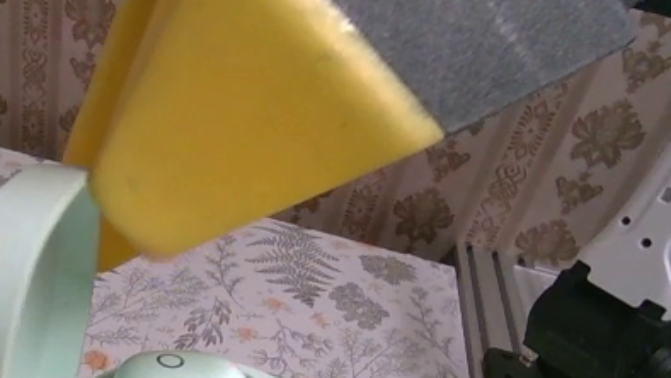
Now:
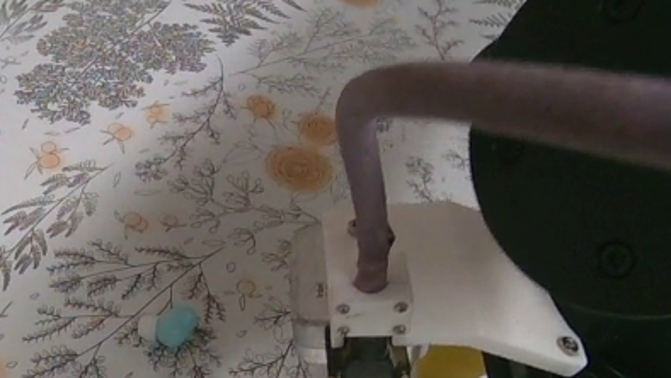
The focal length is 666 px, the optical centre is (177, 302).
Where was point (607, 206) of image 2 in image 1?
moved
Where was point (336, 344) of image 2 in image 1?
moved
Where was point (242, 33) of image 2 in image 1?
hidden
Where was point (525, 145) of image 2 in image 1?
moved
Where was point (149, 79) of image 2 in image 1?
hidden
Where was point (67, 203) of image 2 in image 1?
out of view
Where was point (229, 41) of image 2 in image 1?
hidden
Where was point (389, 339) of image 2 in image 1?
out of view
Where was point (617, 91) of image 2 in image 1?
moved
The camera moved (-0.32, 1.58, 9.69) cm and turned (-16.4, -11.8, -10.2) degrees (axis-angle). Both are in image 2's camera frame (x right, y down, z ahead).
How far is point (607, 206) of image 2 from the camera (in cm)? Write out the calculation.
In image 1: it moved, so can't triangulate
Estimated depth: about 10.2 cm
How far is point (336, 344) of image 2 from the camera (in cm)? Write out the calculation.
In image 1: it moved, so can't triangulate
Estimated depth: about 18.6 cm
